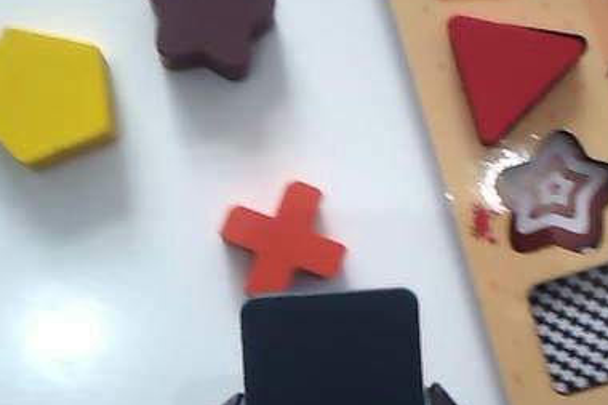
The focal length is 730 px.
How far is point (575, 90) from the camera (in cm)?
20.2
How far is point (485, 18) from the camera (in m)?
0.202
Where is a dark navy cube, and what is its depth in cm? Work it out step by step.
Location: (333, 380)
Edges: (245, 387), (421, 376)
Span in the image = √((421 − 245)² + (387 − 376)²) = 176 px
True span ≈ 2.8 cm
Depth = focal length × true span ÷ span in the image = 730 × 2.8 ÷ 176 = 11.6 cm
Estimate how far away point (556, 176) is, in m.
0.210
